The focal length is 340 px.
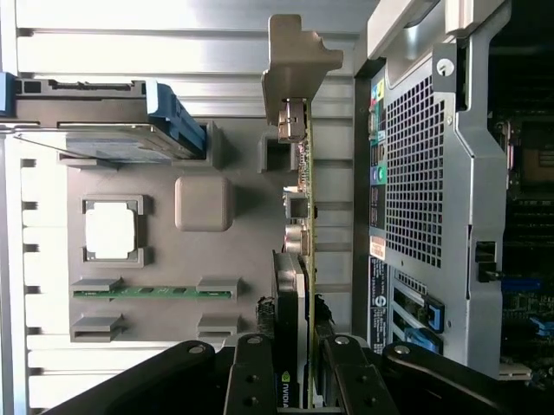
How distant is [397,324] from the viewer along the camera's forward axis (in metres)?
0.299

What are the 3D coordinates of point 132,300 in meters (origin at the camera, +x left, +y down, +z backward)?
(0.135, 0.087, -0.316)

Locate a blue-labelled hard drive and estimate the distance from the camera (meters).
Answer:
(95,143), 0.211 meters

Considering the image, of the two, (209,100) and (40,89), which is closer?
(40,89)

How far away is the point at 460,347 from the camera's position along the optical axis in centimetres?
16.6

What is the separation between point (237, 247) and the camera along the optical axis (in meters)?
0.321

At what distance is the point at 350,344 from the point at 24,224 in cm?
34.1

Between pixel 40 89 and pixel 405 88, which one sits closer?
pixel 40 89

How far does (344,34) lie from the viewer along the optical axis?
1.057ft

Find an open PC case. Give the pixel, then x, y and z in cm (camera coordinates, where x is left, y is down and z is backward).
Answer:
[415,173], at (-9.0, -2.2, -22.1)

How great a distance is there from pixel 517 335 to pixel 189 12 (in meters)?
0.433

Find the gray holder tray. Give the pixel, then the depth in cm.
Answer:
[251,251], 32.2 cm

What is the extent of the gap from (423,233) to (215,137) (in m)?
0.180

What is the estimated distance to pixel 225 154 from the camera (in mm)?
319

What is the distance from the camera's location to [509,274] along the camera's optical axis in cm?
31.5

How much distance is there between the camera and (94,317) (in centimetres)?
31.0

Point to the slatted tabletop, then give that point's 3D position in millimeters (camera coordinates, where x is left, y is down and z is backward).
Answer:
[173,52], at (97, -145, -319)

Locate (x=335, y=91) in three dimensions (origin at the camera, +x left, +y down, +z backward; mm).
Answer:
(-55, -110, -325)

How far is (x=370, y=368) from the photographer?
88mm

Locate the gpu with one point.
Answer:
(304, 217)

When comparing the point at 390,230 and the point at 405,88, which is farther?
the point at 390,230

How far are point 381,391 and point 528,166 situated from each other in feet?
1.060
